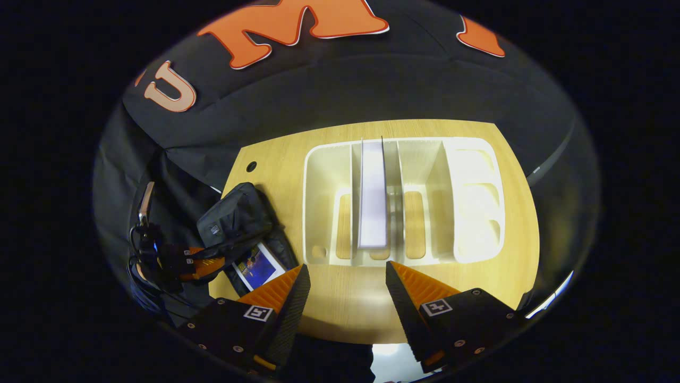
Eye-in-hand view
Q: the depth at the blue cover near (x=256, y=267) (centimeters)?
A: 37.4 centimeters
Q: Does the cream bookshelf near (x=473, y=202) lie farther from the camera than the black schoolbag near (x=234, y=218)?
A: nope
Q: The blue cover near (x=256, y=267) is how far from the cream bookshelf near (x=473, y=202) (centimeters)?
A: 50.4 centimeters
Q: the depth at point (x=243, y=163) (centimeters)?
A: 63.8 centimeters
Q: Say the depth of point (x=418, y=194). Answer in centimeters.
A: 38.9 centimeters
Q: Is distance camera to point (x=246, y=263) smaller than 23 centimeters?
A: nope
